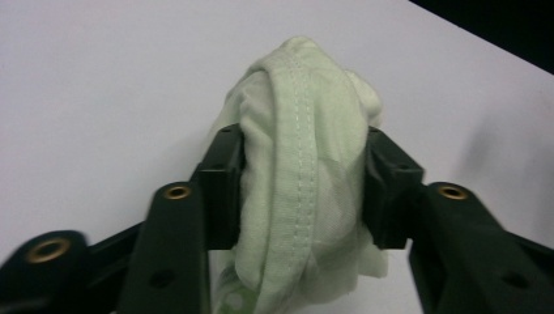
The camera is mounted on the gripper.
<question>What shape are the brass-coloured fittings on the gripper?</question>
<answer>Round, like small rings</answer>
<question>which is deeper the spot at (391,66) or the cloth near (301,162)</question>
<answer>The spot at (391,66)</answer>
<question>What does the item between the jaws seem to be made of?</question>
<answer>It seems to be made of soft woven fabric.</answer>
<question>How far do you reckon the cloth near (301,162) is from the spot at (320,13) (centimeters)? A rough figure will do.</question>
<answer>28 cm</answer>
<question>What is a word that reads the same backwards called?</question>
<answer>It is called a palindrome.</answer>
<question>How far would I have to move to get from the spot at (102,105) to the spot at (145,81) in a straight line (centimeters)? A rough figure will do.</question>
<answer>3 cm</answer>
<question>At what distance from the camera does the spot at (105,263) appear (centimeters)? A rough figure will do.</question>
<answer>7 cm</answer>
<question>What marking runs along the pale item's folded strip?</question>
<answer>A dashed line of stitching runs along it.</answer>
